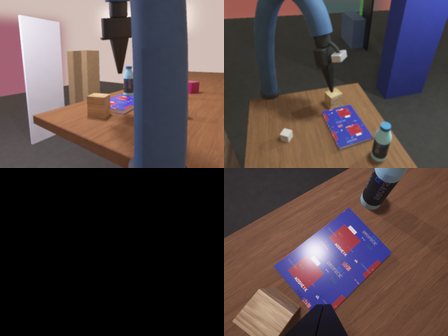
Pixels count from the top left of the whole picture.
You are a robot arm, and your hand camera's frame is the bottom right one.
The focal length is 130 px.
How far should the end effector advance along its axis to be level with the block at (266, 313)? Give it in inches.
approx. 2.0 inches
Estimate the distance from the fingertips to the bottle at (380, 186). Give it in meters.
approx. 0.221 meters
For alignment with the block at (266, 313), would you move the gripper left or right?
left
